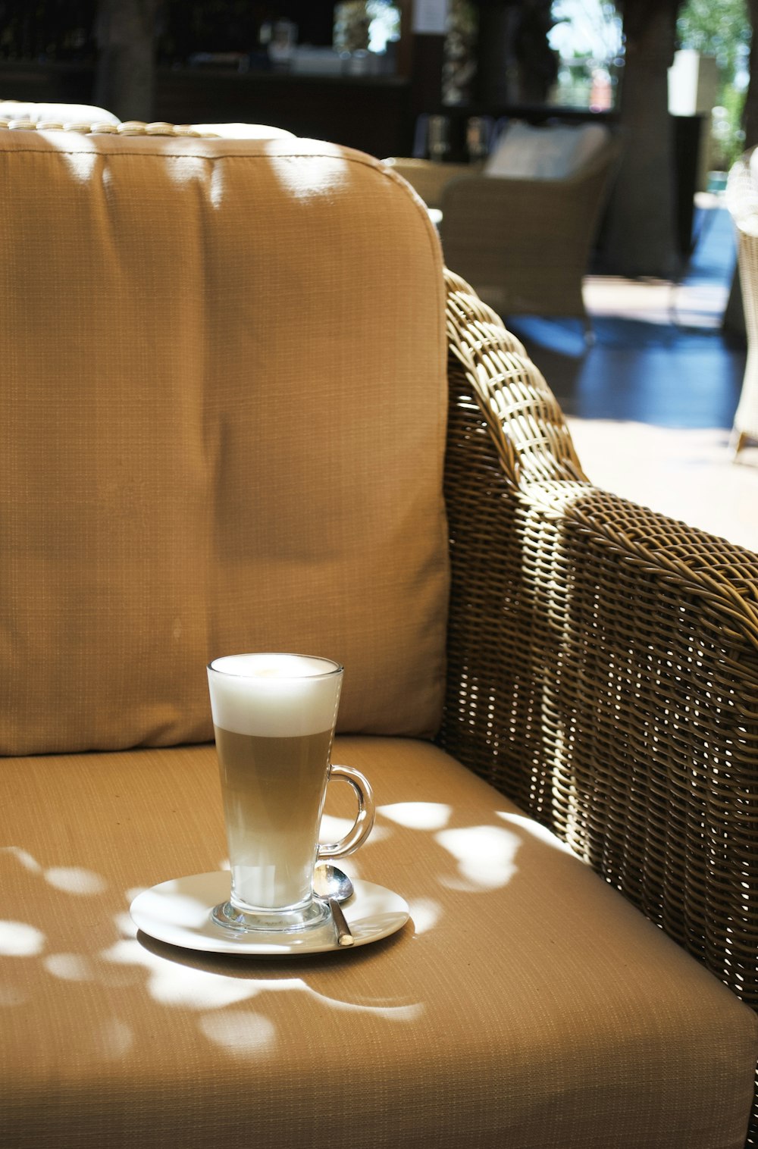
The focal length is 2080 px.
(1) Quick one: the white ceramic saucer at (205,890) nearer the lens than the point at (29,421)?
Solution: yes
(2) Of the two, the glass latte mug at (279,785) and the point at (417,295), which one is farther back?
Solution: point at (417,295)
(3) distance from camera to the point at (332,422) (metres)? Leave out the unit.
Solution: 1.49
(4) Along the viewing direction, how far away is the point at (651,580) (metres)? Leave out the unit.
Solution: 1.29
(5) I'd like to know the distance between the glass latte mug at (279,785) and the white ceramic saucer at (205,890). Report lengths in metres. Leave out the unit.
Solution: 0.09
